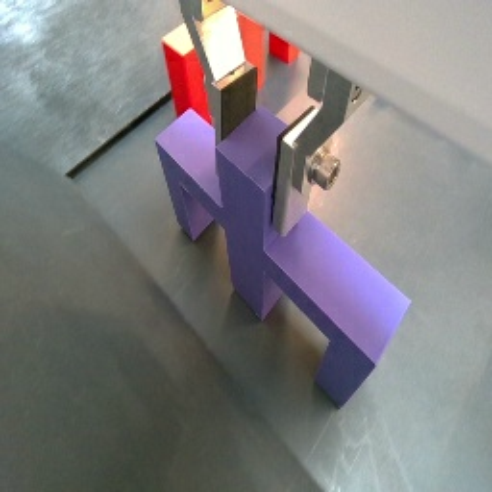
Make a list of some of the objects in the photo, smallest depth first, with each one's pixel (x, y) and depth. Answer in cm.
red block: [185, 72], 24.6 cm
red block: [252, 33], 27.9 cm
red block: [287, 52], 33.5 cm

